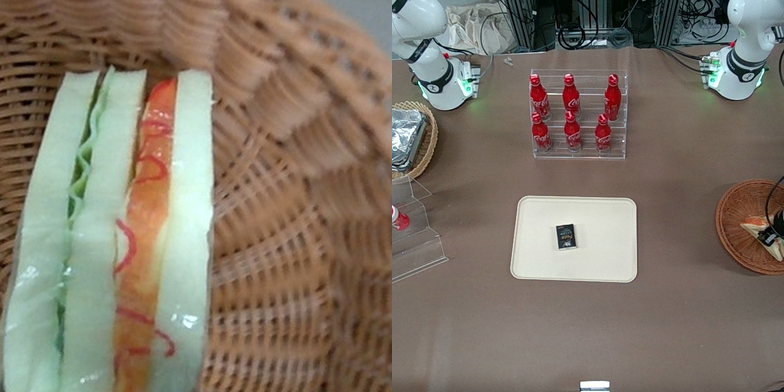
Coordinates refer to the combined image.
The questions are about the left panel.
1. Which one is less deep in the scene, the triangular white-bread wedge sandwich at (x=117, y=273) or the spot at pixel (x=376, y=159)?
The triangular white-bread wedge sandwich at (x=117, y=273)
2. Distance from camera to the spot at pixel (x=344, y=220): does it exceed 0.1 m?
Yes
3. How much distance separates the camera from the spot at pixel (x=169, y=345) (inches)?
About 4.9 in
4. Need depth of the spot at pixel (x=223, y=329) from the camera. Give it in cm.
About 20.7 cm
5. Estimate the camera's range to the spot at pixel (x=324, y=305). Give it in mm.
About 210 mm
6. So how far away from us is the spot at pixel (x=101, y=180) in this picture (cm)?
About 14.0 cm
